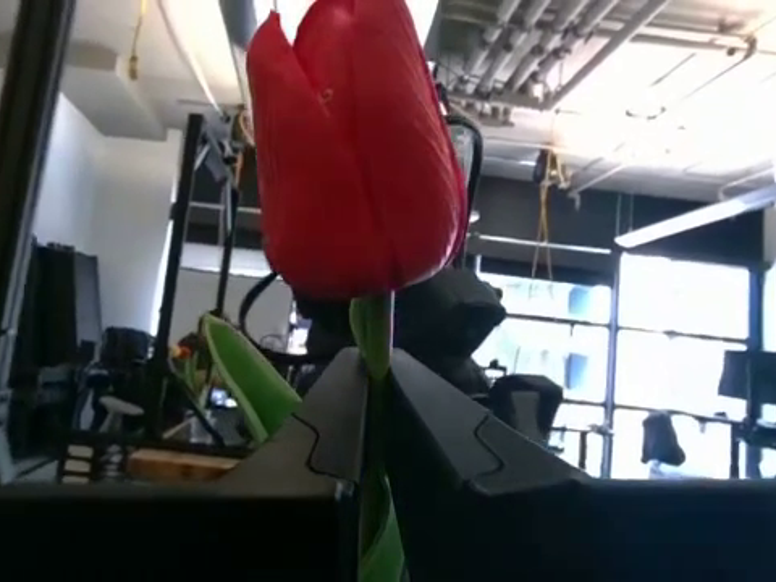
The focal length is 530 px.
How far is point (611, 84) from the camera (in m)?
3.418
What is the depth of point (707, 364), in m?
4.608
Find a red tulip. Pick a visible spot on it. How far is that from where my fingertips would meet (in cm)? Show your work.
Where the fingertips would meet: at (383, 375), depth ≈ 10.9 cm
Red tulip: at (361, 180), depth ≈ 8.6 cm
Ahead = object depth - fingertip depth = 8.6 - 10.9 = -2.3 cm
Right of the fingertips ≈ -0.6 cm
Down from the fingertips ≈ -3.6 cm
Total distance = √(ahead² + right² + down²) = √((-2.3)² + (-0.6)² + (-3.6)²) = 4.3 cm
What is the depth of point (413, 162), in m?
0.087
